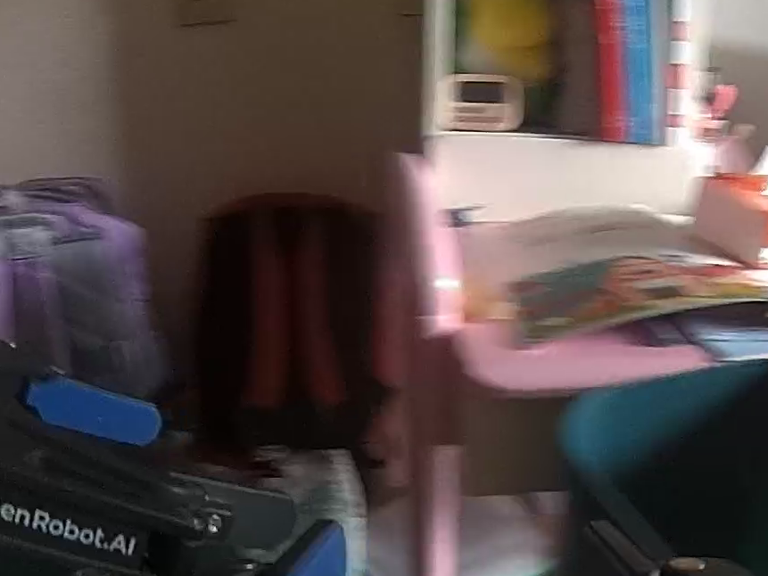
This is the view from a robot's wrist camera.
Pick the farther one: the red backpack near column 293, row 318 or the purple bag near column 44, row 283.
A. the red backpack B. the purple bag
A.
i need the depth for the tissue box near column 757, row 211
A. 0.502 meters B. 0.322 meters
A.
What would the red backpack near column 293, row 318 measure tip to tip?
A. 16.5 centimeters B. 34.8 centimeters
B.
